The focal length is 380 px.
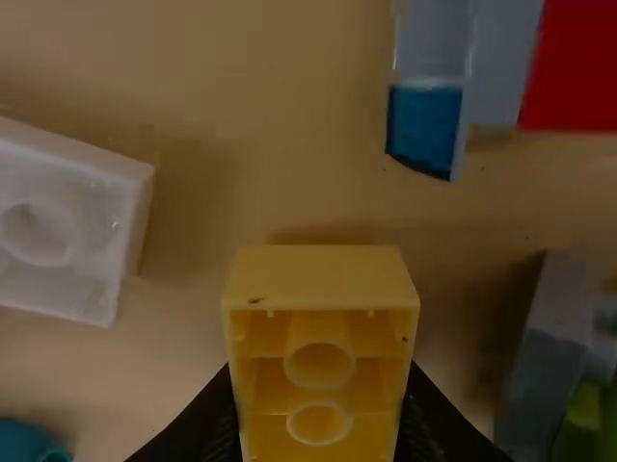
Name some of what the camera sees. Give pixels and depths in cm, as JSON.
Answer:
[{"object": "white block", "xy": [67, 226], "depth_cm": 6.8}, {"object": "red block", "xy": [578, 66], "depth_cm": 5.2}, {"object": "yellow block", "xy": [318, 278], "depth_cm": 6.6}]

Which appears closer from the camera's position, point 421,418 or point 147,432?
point 421,418

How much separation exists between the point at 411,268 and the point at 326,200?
2.6 centimetres

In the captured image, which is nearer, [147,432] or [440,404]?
[440,404]

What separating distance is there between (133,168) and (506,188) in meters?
0.08

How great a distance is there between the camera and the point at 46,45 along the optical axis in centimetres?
6.4

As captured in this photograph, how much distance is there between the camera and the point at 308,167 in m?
0.08

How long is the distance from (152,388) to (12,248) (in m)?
0.05

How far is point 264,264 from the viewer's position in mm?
71

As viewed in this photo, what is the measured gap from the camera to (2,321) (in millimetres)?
89

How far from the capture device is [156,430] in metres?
0.11

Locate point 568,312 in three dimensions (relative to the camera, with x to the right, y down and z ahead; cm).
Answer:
(4.8, 1.5, 7.2)

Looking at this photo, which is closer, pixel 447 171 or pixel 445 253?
pixel 447 171

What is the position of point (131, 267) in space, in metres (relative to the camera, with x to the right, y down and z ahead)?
(-0.038, 0.007, 0.077)

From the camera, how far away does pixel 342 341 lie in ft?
0.21

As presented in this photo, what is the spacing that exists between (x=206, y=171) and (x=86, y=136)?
0.02 m

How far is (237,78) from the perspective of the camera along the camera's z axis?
6.8cm

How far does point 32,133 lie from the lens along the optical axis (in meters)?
0.07
